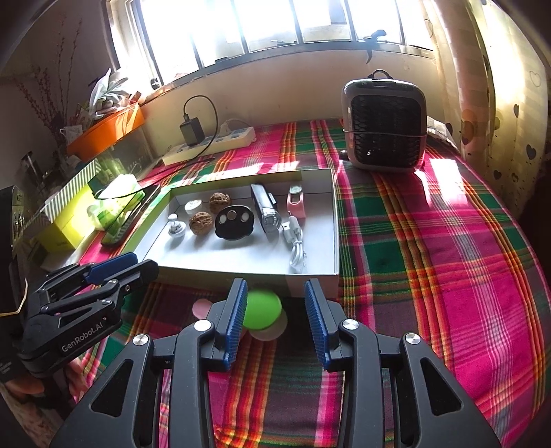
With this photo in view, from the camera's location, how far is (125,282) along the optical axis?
5.00 inches

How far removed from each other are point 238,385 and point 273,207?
0.175m

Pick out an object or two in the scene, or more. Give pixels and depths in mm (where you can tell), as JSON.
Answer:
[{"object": "green disc", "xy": [262, 308], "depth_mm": 141}, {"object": "pale disc", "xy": [274, 331]}, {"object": "small grey heater", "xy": [384, 126], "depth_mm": 220}, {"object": "pink disc", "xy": [201, 308], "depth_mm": 157}]

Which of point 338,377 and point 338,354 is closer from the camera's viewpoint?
point 338,354

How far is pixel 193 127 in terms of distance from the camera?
1.508 ft

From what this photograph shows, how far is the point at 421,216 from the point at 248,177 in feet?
0.722

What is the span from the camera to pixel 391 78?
0.707 feet

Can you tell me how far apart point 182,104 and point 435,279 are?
691 mm

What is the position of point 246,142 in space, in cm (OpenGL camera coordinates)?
(-6.1, 19.8, -44.7)

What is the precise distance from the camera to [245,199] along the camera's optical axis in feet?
0.943

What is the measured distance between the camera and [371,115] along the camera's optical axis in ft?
0.720

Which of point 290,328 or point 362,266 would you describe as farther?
point 362,266

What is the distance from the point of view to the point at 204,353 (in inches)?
2.62

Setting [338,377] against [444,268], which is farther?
[444,268]

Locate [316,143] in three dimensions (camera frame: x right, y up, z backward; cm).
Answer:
(8.5, 17.5, -39.3)

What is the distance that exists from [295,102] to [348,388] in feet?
1.920

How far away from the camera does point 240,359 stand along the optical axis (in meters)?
0.142

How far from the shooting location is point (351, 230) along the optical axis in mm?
213
